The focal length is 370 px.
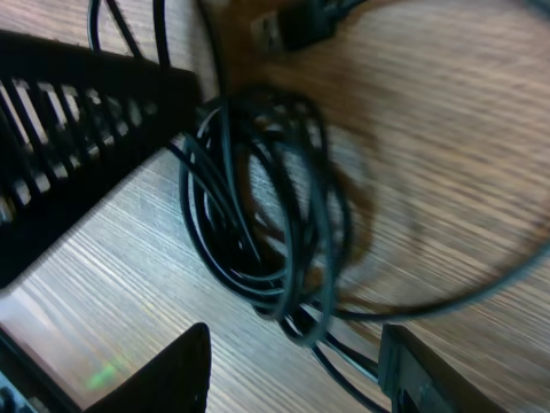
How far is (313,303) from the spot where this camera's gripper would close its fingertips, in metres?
0.06

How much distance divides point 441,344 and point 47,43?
0.502 feet

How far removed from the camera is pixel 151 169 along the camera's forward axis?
197 mm

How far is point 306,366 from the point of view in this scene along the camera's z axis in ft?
0.58

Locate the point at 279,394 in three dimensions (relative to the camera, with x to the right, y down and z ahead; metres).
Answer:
(0.002, 0.098, 0.194)

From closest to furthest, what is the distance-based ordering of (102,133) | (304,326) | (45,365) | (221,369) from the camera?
1. (102,133)
2. (304,326)
3. (221,369)
4. (45,365)

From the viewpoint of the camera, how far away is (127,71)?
11.0 centimetres

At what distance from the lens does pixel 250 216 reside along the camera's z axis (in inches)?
6.51

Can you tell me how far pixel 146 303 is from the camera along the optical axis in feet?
0.80

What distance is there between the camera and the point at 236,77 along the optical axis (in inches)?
5.83

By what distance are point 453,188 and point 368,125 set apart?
3.4 centimetres

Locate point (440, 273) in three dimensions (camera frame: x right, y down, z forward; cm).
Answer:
(5.7, 2.3, 12.4)

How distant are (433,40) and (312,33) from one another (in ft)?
0.13

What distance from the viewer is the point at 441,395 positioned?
0.193ft

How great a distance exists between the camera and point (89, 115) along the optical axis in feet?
0.35

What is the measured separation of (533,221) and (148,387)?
4.22 inches

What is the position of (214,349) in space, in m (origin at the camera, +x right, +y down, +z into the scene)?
(-0.034, 0.082, 0.216)

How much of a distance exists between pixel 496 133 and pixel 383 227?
4.8 cm

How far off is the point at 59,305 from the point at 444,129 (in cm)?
34.0

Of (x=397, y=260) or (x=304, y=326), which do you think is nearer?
(x=397, y=260)

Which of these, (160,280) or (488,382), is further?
(160,280)

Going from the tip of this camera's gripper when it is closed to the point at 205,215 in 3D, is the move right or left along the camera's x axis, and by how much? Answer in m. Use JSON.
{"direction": "left", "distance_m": 0.036}

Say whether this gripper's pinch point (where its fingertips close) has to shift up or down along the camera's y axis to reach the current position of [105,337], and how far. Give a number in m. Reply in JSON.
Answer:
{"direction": "down", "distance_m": 0.067}

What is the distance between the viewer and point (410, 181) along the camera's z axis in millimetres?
120

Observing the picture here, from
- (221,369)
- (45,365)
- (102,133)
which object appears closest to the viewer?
(102,133)

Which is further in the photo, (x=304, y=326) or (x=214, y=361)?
(x=214, y=361)

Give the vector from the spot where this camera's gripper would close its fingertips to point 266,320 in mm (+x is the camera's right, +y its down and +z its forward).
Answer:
(-10, 20, 86)
